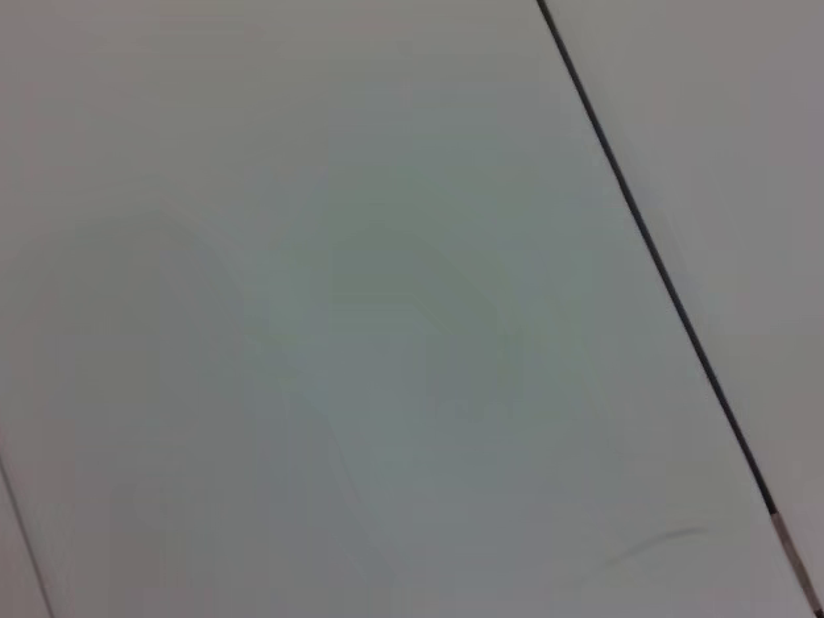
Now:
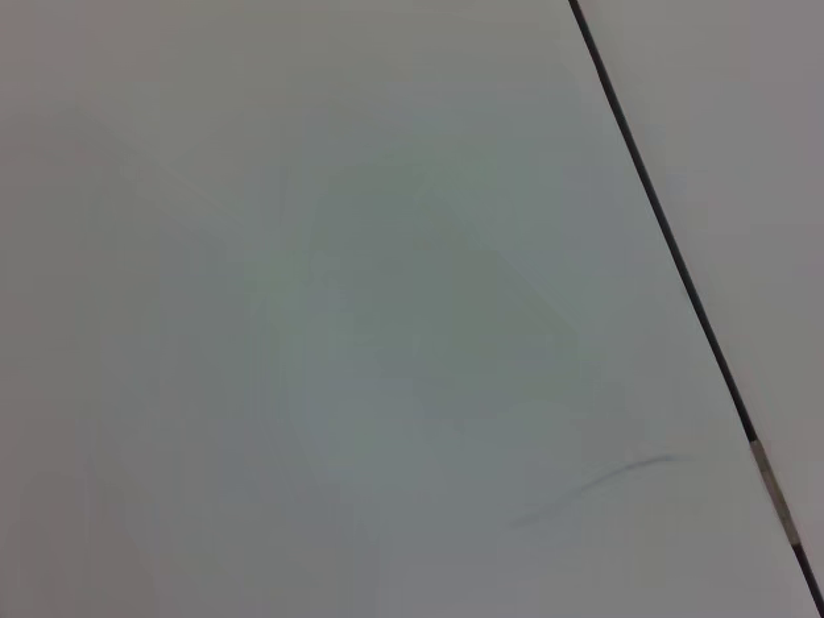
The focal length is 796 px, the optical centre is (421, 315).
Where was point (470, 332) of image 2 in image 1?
[508, 412]
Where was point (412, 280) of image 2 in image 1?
[455, 364]
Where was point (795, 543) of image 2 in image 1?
[817, 609]
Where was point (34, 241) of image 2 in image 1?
[118, 331]
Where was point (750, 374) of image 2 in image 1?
[768, 452]
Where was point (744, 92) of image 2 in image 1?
[751, 198]
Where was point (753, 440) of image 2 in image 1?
[773, 513]
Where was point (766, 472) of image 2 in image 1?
[787, 542]
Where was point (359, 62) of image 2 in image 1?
[406, 173]
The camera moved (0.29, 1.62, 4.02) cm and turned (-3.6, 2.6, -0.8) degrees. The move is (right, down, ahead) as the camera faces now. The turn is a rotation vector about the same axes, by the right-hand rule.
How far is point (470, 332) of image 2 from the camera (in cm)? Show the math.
Match in image 1: (508, 412)
Lens distortion: small
Without the rotation = (508, 412) rotated by (3.6, -2.6, 0.8) degrees = (470, 362)
Disparity in y = 362 - 332 = 30 px
Pixels from centre = 362 - 315 = 47 px
Depth = (focal length * move down - pixels from centre * move ahead) / disparity = (796 * 1.62 - 47 * 4.02) / 30 = (1289.52 - 188.94) / 30 = 1100.58 / 30 = 36.7 cm
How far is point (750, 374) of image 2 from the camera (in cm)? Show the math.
Match in image 1: (768, 452)
Lens distortion: small
Without the rotation = (768, 452) rotated by (3.6, -2.6, 0.8) degrees = (721, 403)
Disparity in x = 721 - 750 = -29 px
Pixels from centre = 721 - 421 = 300 px
Depth = (focal length * move right - pixels from centre * move ahead) / disparity = (796 * 0.29 - 300 * 4.02) / (-29) = (230.84 - 1206) / (-29) = -975.16 / (-29) = 33.6 cm
